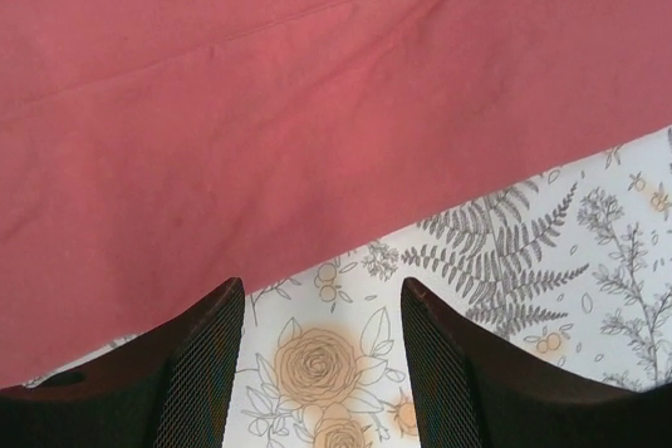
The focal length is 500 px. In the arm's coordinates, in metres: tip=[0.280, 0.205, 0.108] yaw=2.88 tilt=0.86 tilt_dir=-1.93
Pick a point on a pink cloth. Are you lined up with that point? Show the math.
Pink cloth: at (172, 107)
Going straight down, the gripper lands at: (301, 262)
Error right in the image ≈ -0.062 m
Error up in the image ≈ 0.073 m
Image right, in the arm's axes = (cos(yaw), sin(yaw)) = (cos(2.88), sin(2.88)) = (-0.966, 0.259)
Image up, in the arm's axes = (-sin(yaw), cos(yaw)) = (-0.259, -0.966)
Move = error right * image right + error up * image up = -0.062 * (-0.966, 0.259) + 0.073 * (-0.259, -0.966) = (0.041, -0.087) m
New position = tip + move = (0.280, 0.205) + (0.041, -0.087) = (0.321, 0.118) m
Length of the move = sqrt(0.041^2 + (-0.087)^2) = 0.096 m
Lined up (within 0.02 m)? 0.096 >= 0.02, so no
